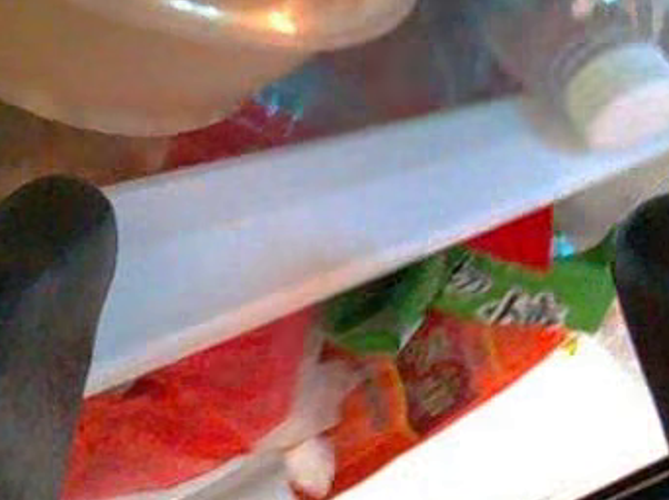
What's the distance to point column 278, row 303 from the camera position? The image puts point column 278, row 303 at a depth of 0.144 m.
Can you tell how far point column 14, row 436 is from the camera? In camera coordinates, point column 14, row 436 has a depth of 0.070 m.
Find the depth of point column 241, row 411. Looking through the camera, point column 241, row 411 is about 0.294 m away.
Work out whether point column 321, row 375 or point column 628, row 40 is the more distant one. Checking point column 321, row 375 against point column 628, row 40, the farther from the camera turns out to be point column 321, row 375.
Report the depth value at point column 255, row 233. The distance between the lens and point column 255, row 233 is 0.145 m.
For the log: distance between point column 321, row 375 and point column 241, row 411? The distance of point column 321, row 375 from point column 241, row 411 is about 0.054 m.
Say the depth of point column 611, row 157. The camera depth at point column 611, row 157 is 0.230 m.
